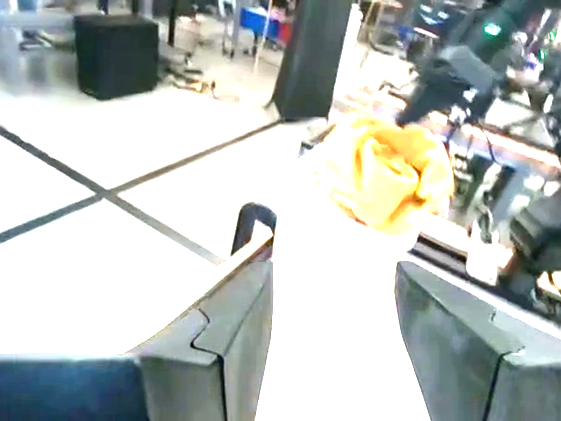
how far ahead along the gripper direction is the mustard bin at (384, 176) Looking down the gripper's axis, the fingertips are behind the mustard bin at (384, 176) by 34.0 cm.
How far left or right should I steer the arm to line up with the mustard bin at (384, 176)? The left-right offset of the mustard bin at (384, 176) with respect to the end effector is 8.3 cm to the right.
